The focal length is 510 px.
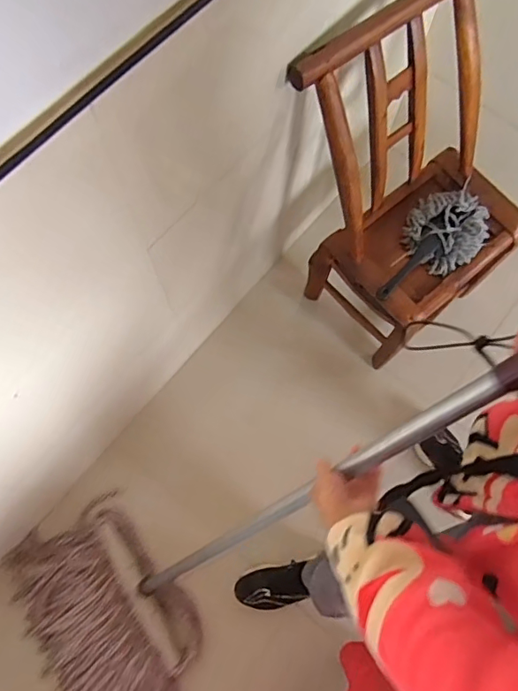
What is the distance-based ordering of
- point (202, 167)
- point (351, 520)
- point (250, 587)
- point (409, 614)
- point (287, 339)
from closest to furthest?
point (409, 614) < point (351, 520) < point (250, 587) < point (202, 167) < point (287, 339)

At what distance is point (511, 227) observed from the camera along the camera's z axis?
1.221 m

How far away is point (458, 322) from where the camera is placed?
1.550 meters

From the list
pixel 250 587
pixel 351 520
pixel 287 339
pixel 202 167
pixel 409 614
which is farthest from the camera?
pixel 287 339

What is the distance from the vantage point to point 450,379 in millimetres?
1421

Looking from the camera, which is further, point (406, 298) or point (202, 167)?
point (202, 167)

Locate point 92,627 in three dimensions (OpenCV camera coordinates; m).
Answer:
(-0.396, 0.671, 1.216)

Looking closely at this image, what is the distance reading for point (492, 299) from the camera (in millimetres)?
1554

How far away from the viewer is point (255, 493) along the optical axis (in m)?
1.318

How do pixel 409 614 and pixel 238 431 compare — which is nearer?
pixel 409 614

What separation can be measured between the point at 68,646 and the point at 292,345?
3.107ft

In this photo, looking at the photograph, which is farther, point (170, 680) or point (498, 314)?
point (498, 314)

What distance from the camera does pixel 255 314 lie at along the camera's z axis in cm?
151.5

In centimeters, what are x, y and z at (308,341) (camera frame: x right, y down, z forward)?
(14.5, -1.2, 151.8)

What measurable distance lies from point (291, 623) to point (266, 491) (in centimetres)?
33.0

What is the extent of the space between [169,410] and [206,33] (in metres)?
0.917

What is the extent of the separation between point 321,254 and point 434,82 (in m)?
0.628

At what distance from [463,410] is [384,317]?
756 millimetres

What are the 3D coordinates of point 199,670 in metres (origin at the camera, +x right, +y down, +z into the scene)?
(-0.141, 0.770, 1.214)

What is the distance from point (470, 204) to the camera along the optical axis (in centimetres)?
118.0

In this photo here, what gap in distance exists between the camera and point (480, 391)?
1.507ft

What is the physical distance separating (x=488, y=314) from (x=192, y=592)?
3.739 ft

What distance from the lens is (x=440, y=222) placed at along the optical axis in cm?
116.7
